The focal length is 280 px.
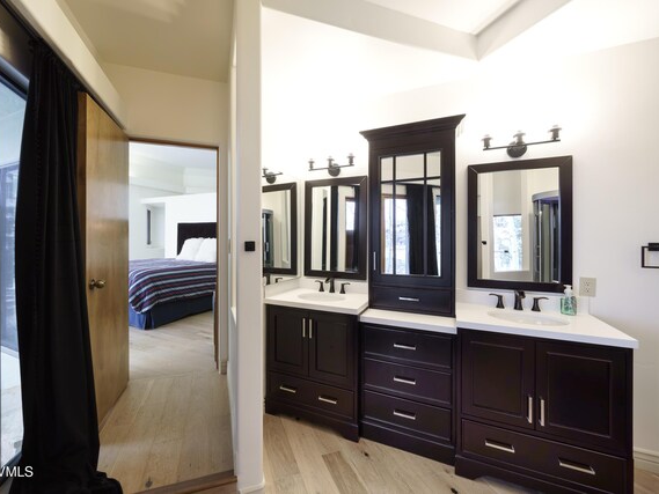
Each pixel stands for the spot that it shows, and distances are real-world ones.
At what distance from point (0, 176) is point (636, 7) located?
3271mm

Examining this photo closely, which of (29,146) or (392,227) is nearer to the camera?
(29,146)

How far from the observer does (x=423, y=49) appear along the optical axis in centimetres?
185

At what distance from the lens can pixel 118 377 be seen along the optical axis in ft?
7.24

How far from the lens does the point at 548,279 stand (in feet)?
6.41

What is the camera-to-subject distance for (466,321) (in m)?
1.66

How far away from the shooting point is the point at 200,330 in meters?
3.96

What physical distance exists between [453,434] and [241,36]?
97.7 inches

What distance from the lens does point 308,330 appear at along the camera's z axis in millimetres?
2000

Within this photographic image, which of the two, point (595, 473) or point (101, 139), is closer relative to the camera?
point (595, 473)

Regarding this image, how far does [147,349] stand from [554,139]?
14.0 ft

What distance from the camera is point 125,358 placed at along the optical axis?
239 centimetres

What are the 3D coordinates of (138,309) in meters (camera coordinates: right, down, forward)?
(-2.64, 0.86, 3.78)

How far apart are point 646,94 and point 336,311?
228 centimetres

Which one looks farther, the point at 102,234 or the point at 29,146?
the point at 102,234

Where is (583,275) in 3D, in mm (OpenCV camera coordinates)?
(1636, 187, 1872)

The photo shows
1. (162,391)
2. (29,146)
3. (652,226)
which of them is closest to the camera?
(29,146)

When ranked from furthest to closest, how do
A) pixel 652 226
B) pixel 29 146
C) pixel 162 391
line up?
pixel 162 391, pixel 652 226, pixel 29 146

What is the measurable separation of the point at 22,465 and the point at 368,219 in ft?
7.64

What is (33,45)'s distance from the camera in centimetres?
129

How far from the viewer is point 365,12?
1720 millimetres

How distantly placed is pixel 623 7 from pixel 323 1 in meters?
1.57

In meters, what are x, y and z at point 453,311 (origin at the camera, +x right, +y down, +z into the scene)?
(0.81, 0.43, 1.88)
